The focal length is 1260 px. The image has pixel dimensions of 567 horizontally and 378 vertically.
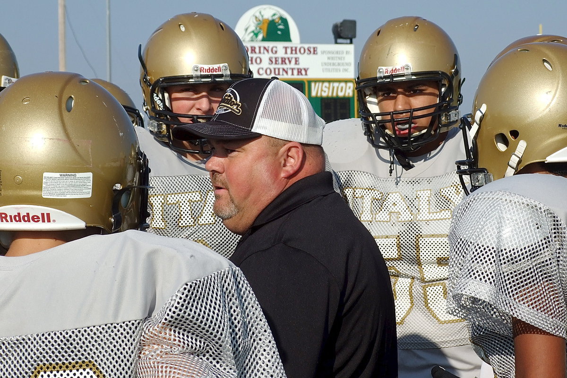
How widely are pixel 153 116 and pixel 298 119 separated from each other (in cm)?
274

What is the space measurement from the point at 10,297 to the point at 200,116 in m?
4.10

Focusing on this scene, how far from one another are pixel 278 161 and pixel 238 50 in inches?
126

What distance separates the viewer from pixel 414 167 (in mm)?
6980

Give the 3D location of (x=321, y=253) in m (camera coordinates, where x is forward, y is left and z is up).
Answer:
(3.62, -0.11, -0.18)

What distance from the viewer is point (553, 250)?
10.3ft

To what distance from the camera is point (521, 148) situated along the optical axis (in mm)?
4332

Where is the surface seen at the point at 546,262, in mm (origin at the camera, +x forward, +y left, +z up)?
(3123, -650, -182)

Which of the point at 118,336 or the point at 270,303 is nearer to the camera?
the point at 118,336

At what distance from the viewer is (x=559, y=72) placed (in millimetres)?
4410

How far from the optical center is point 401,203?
21.7 ft

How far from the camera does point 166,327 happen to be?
2.48m

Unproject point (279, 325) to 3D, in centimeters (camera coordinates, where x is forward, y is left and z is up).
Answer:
(332, 1, -36)

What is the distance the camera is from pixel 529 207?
10.5ft

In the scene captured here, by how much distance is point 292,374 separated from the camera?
10.7 ft

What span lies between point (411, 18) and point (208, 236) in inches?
91.7

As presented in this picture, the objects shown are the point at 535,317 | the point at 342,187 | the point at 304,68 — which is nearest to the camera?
the point at 535,317

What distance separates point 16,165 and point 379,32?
4.56 m

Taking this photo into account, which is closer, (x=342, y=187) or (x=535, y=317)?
(x=535, y=317)

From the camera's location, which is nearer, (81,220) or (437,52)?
(81,220)

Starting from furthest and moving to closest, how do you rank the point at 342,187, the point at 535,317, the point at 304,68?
the point at 304,68
the point at 342,187
the point at 535,317

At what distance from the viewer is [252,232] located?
4.30 m

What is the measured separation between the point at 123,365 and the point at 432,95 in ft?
16.3
